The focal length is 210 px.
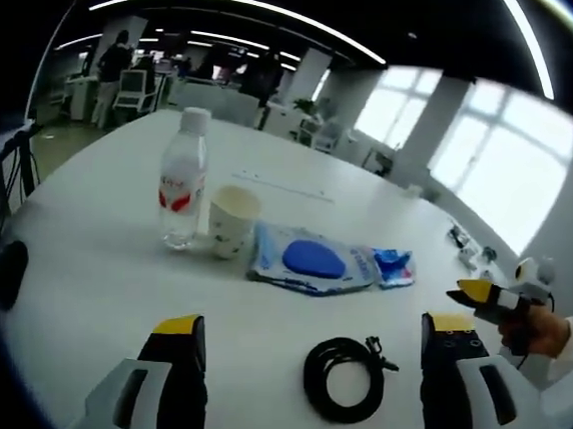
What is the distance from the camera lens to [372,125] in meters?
3.66

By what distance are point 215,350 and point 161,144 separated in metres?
0.56

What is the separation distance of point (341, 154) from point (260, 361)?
349.2 cm

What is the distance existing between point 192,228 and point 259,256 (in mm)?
99

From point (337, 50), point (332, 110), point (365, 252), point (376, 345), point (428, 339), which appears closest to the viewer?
point (428, 339)

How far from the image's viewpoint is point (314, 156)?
3.226ft

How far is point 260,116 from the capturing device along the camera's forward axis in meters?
2.78

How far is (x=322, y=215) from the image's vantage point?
0.50 metres

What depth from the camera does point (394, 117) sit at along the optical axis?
3142 millimetres

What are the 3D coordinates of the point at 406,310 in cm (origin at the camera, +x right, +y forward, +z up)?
(21.7, 31.7, -17.6)

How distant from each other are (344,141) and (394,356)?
11.230ft

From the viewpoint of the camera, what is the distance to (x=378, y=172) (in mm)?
2902

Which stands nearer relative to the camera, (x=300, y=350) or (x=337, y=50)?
(x=300, y=350)

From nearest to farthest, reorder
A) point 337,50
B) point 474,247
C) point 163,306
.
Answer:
1. point 163,306
2. point 474,247
3. point 337,50

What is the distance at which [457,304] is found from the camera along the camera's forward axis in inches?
15.14

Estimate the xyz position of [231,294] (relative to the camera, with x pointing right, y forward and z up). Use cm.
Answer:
(-6.8, 23.9, -9.6)

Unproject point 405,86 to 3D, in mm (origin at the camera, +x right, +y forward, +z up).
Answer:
(2082, 2926, 2405)

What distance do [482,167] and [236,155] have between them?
2621mm

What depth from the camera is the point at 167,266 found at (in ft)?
0.76

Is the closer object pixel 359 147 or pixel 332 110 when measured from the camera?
pixel 359 147

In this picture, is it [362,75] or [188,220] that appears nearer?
[188,220]

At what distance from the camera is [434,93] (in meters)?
2.28

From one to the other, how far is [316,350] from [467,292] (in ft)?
0.69
